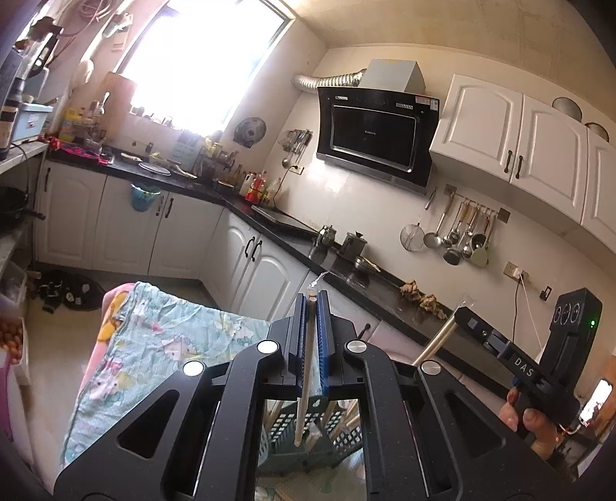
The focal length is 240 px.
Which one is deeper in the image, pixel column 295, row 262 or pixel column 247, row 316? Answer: pixel column 247, row 316
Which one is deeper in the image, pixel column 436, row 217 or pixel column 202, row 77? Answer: pixel column 202, row 77
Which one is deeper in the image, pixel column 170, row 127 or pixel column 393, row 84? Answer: pixel column 170, row 127
